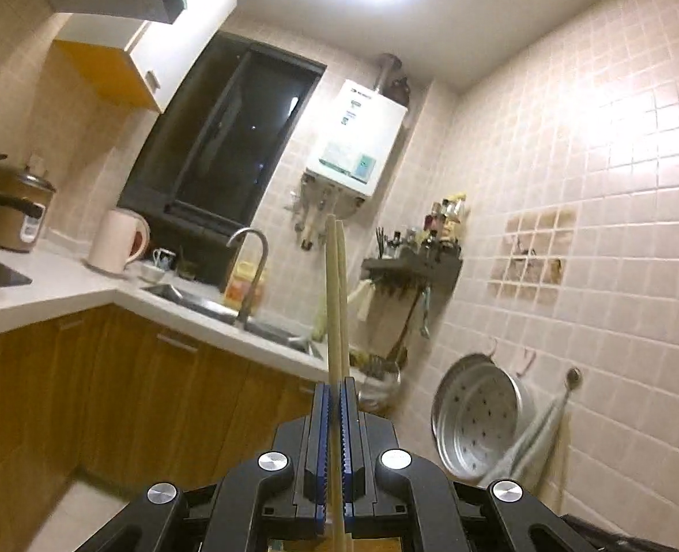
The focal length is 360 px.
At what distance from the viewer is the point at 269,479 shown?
0.070 meters

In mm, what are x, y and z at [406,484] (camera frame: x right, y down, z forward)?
(15, 47, 69)

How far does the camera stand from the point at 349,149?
1.594 meters

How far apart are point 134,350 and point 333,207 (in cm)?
108.4

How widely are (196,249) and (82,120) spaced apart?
2.809 feet

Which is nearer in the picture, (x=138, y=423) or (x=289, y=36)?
(x=138, y=423)

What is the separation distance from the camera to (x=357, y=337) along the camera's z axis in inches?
61.98

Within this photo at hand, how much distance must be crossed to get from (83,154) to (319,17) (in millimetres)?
1345

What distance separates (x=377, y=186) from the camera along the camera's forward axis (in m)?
1.715

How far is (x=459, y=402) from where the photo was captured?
80.3cm

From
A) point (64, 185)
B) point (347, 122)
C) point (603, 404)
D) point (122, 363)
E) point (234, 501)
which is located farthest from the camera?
point (347, 122)

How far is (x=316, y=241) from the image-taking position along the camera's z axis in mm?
1698

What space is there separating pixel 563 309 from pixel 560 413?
22.8 centimetres

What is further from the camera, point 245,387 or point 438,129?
point 438,129

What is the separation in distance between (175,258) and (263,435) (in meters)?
0.965

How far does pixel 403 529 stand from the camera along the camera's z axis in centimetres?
6.3

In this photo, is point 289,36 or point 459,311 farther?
point 289,36

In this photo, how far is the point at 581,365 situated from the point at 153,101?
5.271 feet

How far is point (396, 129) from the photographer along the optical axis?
1.639 m

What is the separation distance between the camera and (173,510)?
5.6 centimetres

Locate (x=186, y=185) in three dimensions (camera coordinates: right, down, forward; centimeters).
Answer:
(-75.6, -46.1, 161.2)

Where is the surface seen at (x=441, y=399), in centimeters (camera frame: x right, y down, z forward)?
(27.6, 32.7, 88.2)

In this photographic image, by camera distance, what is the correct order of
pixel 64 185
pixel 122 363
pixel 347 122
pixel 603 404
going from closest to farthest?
pixel 603 404
pixel 122 363
pixel 64 185
pixel 347 122
